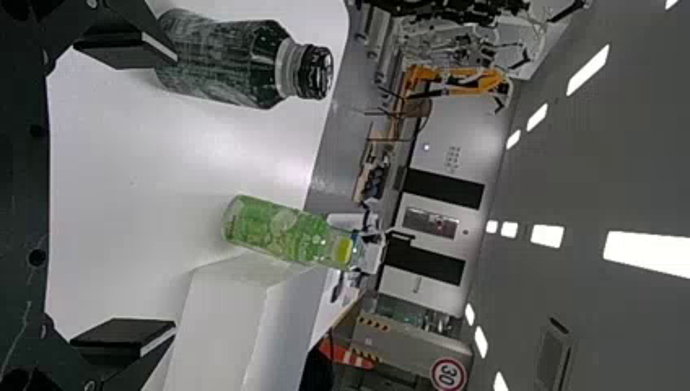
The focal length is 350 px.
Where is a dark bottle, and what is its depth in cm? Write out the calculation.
Pixel: (243, 67)
Edge pixels: (240, 104), (249, 22)
Size in the image = √((249 − 240)² + (104 − 22)²) = 82 px
Actual size ≈ 5.7 cm
Depth = focal length × actual size / size in the image = 350 × 5.7 / 82 = 24.3 cm
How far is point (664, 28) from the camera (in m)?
3.369
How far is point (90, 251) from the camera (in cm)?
25.0
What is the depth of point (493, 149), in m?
8.404
